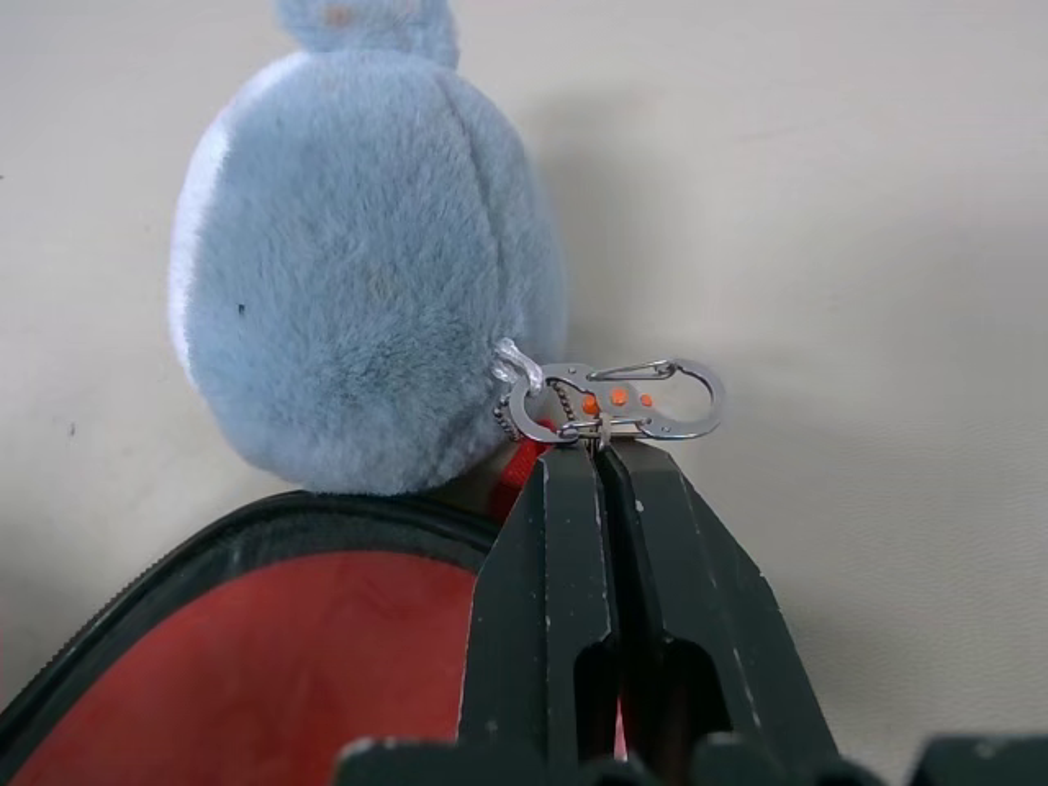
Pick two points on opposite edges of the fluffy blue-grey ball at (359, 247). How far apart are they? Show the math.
Actual size: about 6.0 cm
Edges: (172, 247), (557, 247)
Apparent size = 557 - 172 = 385 px
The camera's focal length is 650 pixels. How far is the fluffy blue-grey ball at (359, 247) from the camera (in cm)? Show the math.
Distance = focal length * actual size / apparent size = 650 * 6.0 / 385 = 10.1 cm
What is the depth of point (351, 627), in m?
0.12
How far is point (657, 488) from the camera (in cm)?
7.6
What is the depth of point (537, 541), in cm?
7.2
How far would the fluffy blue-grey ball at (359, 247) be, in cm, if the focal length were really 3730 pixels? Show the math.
Distance = focal length * actual size / apparent size = 3730 * 6.0 / 385 = 58.1 cm
